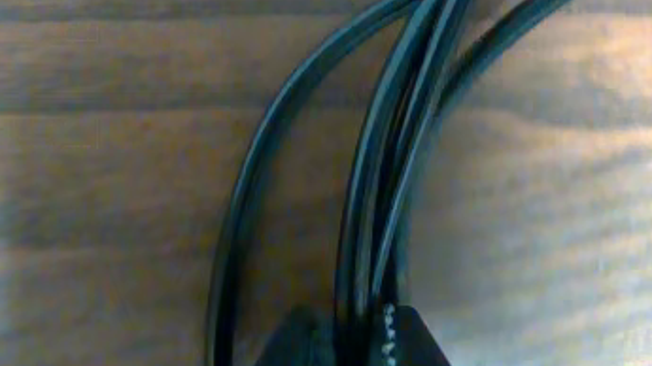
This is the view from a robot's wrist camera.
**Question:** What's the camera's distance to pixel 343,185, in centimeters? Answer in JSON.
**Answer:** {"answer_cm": 9.9}

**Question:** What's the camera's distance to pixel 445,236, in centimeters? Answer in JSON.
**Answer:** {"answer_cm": 10.4}

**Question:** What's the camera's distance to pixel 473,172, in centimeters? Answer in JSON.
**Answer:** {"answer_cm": 10.3}

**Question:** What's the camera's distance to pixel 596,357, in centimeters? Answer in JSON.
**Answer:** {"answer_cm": 11.0}

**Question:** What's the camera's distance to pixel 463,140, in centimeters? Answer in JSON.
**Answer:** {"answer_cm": 10.2}

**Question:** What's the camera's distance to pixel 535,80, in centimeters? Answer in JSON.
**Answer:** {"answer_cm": 10.4}

